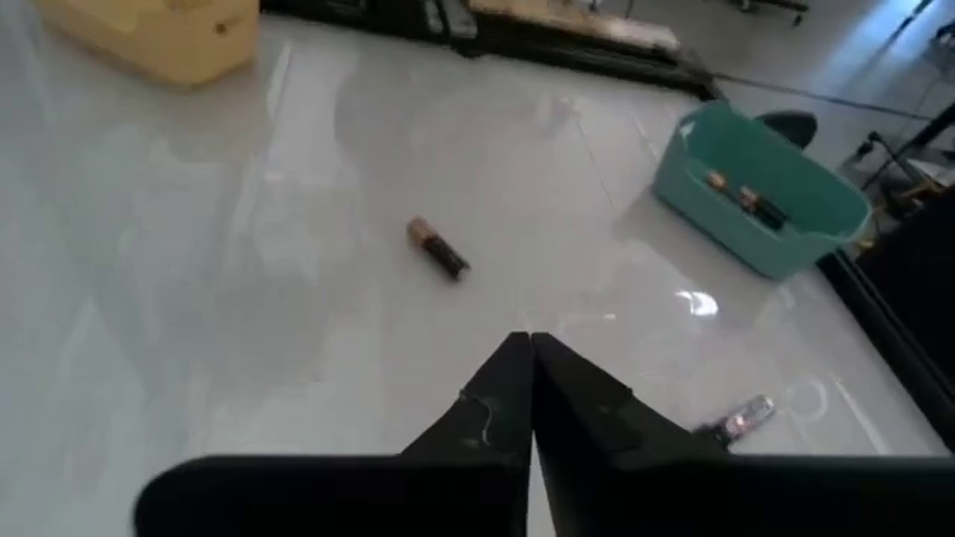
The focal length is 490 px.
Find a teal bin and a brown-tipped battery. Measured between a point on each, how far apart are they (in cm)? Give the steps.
Teal bin: pixel (724, 143), depth ≈ 44.3 cm
Brown-tipped battery: pixel (423, 233), depth ≈ 30.9 cm
Gap in the image plane ≈ 27.6 cm
Depth gap = 44.3 - 30.9 = 13.4 cm
Total distance = sqrt(gap in the image plane^2 + depth gap^2) = sqrt(27.6^2 + 13.4^2) = 30.7 cm
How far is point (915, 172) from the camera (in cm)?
231.1
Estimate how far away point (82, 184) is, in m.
0.283
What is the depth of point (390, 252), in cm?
30.8
